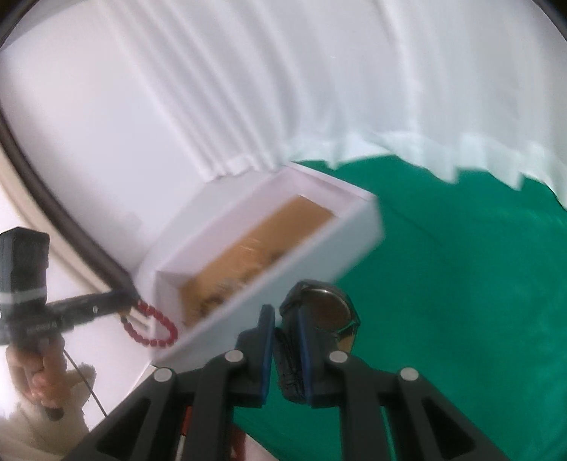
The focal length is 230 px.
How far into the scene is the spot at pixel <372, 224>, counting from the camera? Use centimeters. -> 39.5 centimeters
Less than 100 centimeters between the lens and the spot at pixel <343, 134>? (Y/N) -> Y
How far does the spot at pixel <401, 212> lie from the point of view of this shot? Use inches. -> 17.3 inches
